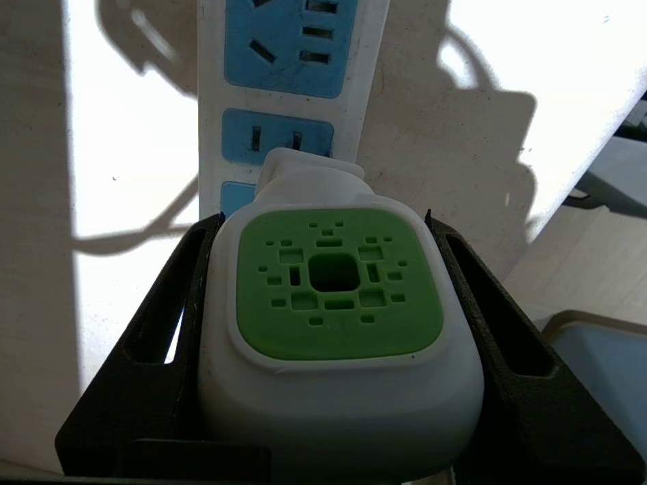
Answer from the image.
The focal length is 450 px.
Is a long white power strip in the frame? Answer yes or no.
yes
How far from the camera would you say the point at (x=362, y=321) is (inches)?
3in
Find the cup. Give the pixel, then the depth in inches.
not in view
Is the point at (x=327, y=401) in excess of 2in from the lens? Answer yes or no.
yes
